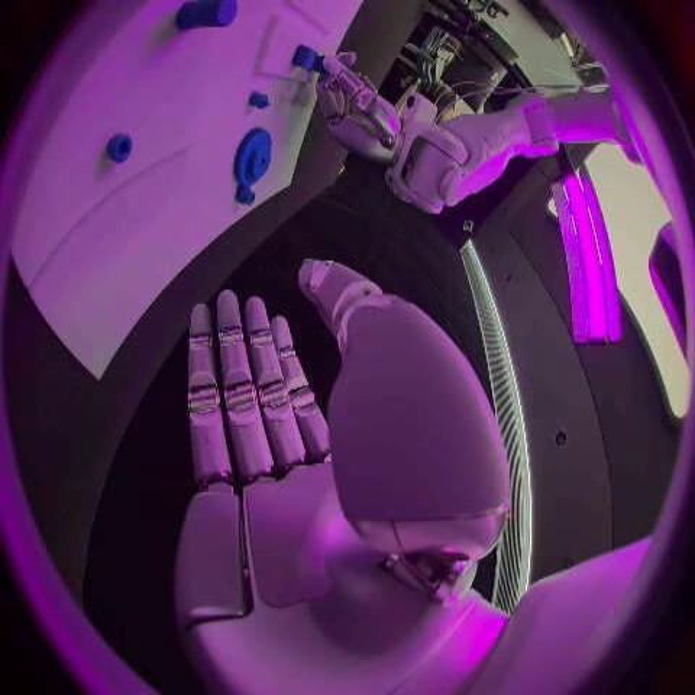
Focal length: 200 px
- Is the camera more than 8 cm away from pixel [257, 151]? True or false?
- True.
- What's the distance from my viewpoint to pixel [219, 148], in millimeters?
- The depth is 134 mm.
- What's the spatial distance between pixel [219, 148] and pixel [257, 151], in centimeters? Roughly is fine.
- Roughly 5 cm.
